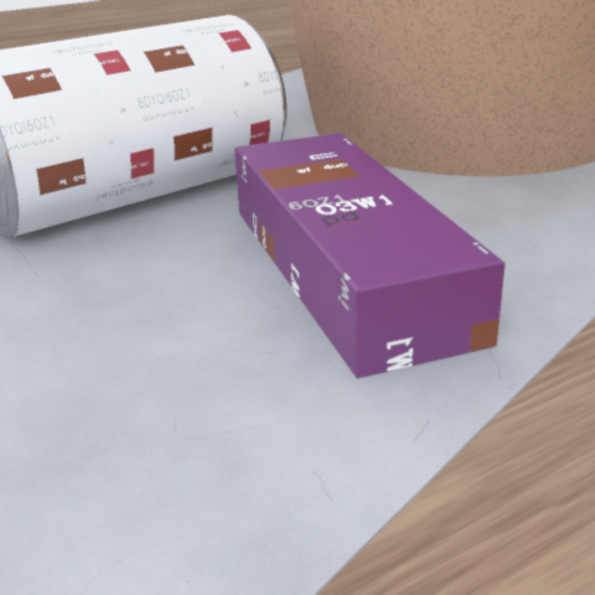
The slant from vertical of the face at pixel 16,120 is 31 degrees.
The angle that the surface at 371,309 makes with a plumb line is 0 degrees.
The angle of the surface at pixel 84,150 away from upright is 3 degrees.
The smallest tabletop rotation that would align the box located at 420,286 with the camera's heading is 18 degrees.
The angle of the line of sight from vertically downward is 61 degrees.
